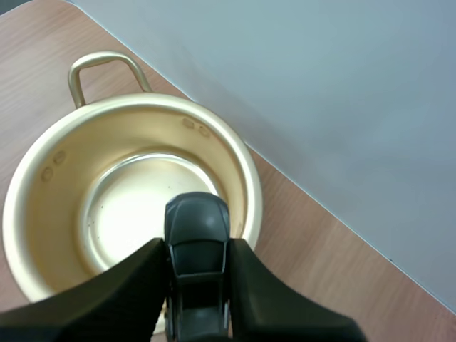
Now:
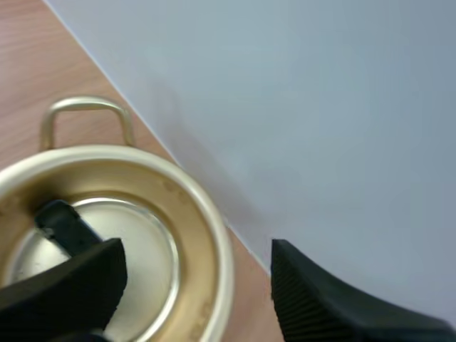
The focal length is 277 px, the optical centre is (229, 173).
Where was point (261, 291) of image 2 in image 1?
[319, 226]
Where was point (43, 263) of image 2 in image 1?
[105, 211]
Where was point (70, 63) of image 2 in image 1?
[106, 49]
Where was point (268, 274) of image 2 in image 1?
[326, 209]
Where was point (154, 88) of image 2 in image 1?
[167, 42]
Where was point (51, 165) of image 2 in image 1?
[84, 119]
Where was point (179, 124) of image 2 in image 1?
[197, 68]
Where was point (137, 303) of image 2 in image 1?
hidden
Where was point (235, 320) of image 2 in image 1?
[293, 257]
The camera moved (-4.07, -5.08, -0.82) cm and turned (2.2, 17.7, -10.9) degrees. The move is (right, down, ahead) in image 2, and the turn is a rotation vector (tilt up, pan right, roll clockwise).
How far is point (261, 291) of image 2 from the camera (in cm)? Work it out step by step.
Same point in image 1: (319, 226)
Lens distortion: small
Without the rotation = (319, 226) rotated by (-2.2, -17.7, 10.9) degrees = (219, 242)
Parallax in y = 242 − 291 = -49 px
Pixels from centre = 242 − 173 = 69 px
Depth = (focal length × move down − pixels from centre × move ahead) ÷ parallax = (277 × (-5.08) − 69 × (-0.82)) ÷ (-49) = (-1407.16 − (-56.58)) ÷ (-49) = -1350.58 ÷ (-49) = 27.6 cm
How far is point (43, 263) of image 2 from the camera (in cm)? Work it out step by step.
Same point in image 1: (105, 211)
Lens distortion: small
Without the rotation = (105, 211) rotated by (-2.2, -17.7, 10.9) degrees = (-27, 193)
Parallax in x = -27 − 43 = -70 px
Pixels from centre = -27 − 229 = -256 px
Depth = (focal length × move right − pixels from centre × move ahead) ÷ parallax = (277 × (-4.07) − (-256) × (-0.82)) ÷ (-70) = (-1127.39 − 209.92) ÷ (-70) = -1337.31 ÷ (-70) = 19.1 cm
